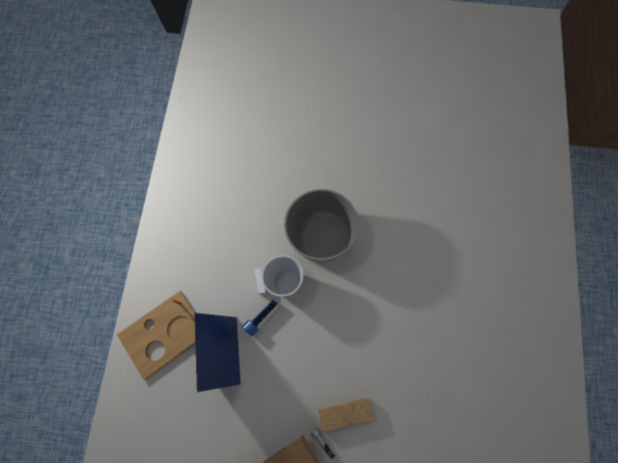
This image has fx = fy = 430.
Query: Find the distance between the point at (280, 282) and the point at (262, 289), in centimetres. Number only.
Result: 4.4
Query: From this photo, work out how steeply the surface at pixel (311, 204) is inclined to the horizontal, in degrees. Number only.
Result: 81
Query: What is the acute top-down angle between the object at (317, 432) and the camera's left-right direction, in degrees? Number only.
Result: 52
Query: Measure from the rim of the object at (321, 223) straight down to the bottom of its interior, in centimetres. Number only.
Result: 8.9
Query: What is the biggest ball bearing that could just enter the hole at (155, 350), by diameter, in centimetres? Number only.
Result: 4.0
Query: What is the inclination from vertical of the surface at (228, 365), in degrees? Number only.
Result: 18
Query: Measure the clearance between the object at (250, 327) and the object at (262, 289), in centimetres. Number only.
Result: 1.8
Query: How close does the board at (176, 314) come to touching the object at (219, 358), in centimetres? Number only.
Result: 1.4
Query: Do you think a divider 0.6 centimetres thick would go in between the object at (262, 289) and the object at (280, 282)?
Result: yes
